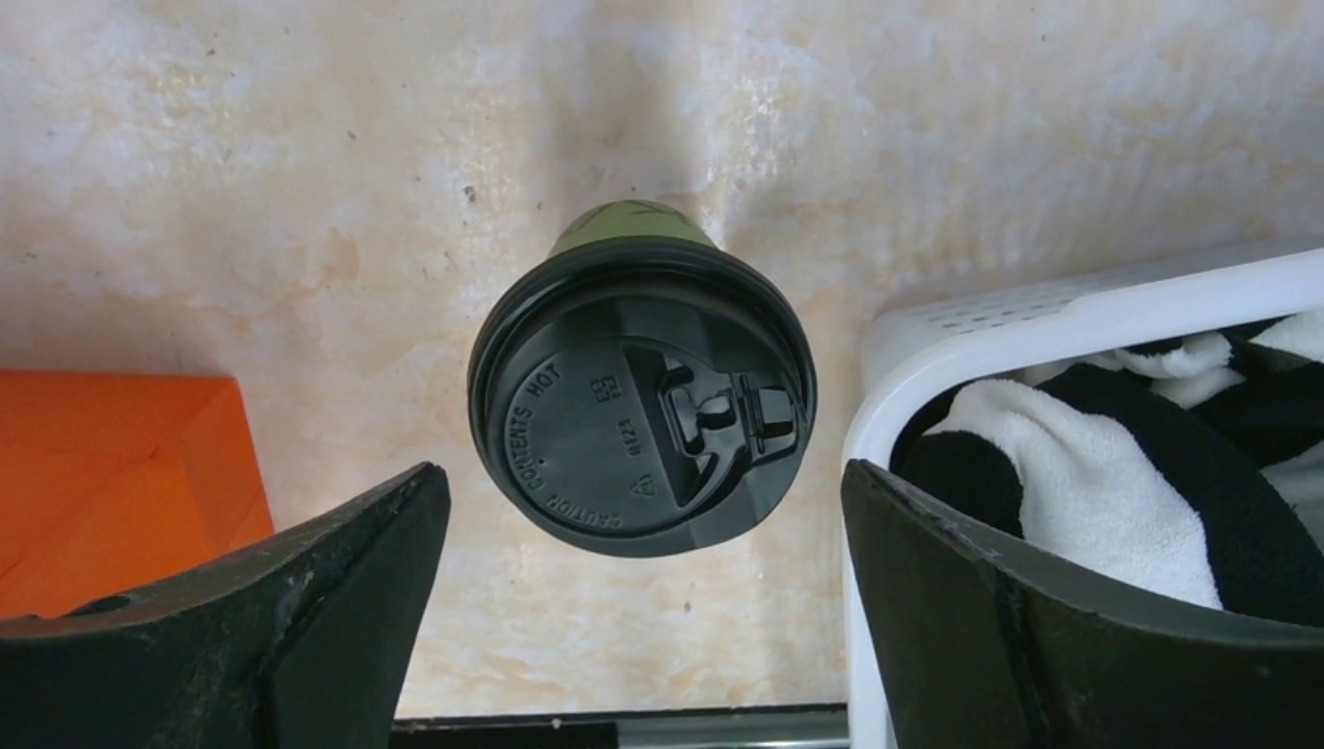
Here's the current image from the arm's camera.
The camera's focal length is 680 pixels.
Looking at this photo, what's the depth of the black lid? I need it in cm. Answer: 16.1 centimetres
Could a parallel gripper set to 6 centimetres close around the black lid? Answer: nope
